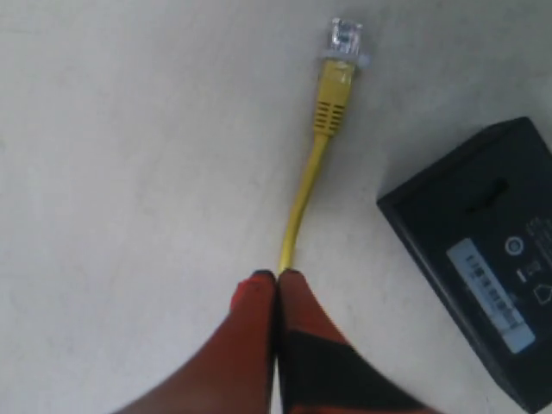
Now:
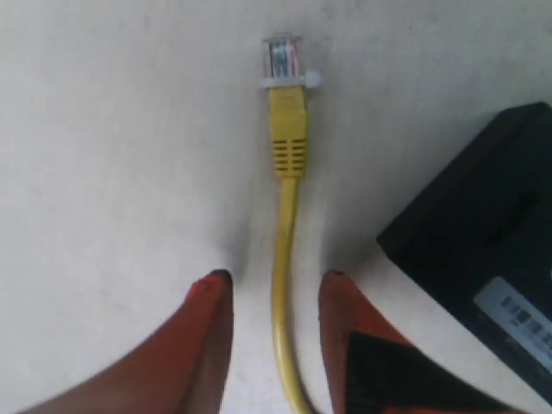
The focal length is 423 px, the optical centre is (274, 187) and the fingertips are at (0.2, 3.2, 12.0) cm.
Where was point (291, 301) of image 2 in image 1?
[298, 239]
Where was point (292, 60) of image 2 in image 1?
[352, 42]
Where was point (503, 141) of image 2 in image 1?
[493, 139]
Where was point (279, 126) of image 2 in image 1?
[327, 90]
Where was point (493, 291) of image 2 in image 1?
[462, 249]
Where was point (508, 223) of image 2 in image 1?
[483, 201]
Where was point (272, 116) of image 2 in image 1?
[324, 81]
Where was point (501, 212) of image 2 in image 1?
[480, 191]
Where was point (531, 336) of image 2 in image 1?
[482, 288]
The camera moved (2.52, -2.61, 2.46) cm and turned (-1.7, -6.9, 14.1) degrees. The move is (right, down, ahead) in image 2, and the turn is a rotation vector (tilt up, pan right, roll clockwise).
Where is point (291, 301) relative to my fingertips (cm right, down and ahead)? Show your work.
Match in image 1: (298, 239)
Lens distortion: small
With the camera's turn undone = (298, 239) rotated by (1.7, 6.9, -14.1) degrees = (360, 213)
Disparity in y = 213 − 301 = -88 px
Pixels from centre = 213 − 187 = 26 px
Depth = (focal length × move down − pixels from centre × move ahead) ÷ disparity = (423 × (-2.61) − 26 × 2.46) ÷ (-88) = (-1104.03 − 63.96) ÷ (-88) = -1167.99 ÷ (-88) = 13.3 cm
Right of the camera = (x − centre x) × depth ÷ focal length = (291 − 274) × 13.3 ÷ 423 = 0.5 cm
Down from the camera = (y − centre y) × depth ÷ focal length = (301 − 187) × 13.3 ÷ 423 = 3.6 cm
From the fingertips = (right, down, depth) − fingertips = (0.5, 3.6, 13.3) − (0.2, 3.2, 12.0) = (0.3, 0.4, 1.3) cm
Between the fingers? maybe
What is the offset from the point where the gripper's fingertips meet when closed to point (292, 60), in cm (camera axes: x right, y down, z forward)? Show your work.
Match in image 1: (352, 42)
Lens distortion: small
With the camera's turn undone = (352, 42) rotated by (1.7, 6.9, -14.1) degrees = (366, 2)
Disparity in x = 366 − 292 = 74 px
Pixels from centre = 366 − 274 = 92 px
Depth = (focal length × move right − pixels from centre × move ahead) ÷ disparity = (423 × 2.52 − 92 × 2.46) ÷ 74 = (1065.96 − 226.32) ÷ 74 = 839.64 ÷ 74 = 11.3 cm
Right of the camera = (x − centre x) × depth ÷ focal length = (292 − 274) × 11.3 ÷ 423 = 0.5 cm
Down from the camera = (y − centre y) × depth ÷ focal length = (60 − 187) × 11.3 ÷ 423 = -3.4 cm
From the fingertips = (right, down, depth) − fingertips = (0.5, -3.4, 11.3) − (0.2, 3.2, 12.0) = (0.3, -6.6, -0.7) cm
Between the fingers? no
